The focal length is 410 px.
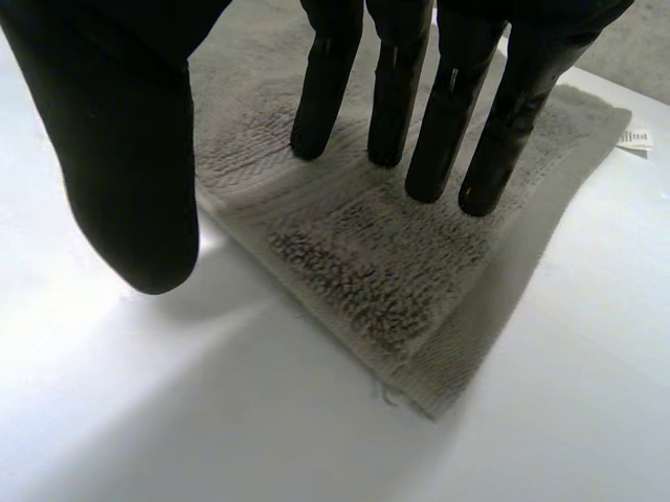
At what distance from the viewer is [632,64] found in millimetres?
525

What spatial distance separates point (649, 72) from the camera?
51.9 cm

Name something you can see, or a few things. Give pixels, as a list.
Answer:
- label [635, 139]
- towel [366, 263]

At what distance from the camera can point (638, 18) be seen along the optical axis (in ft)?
1.654
